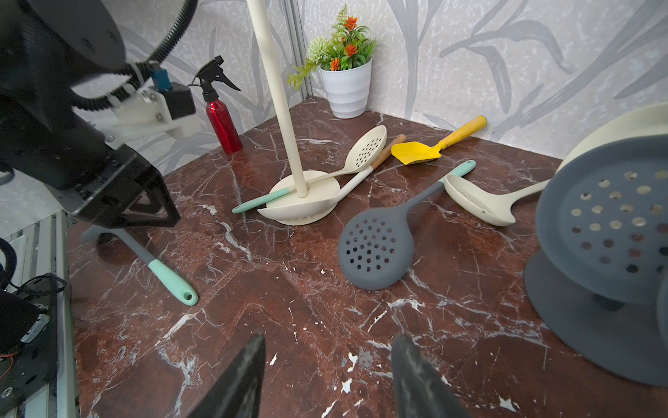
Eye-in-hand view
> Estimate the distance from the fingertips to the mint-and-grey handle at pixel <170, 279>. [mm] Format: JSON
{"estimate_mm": 333}
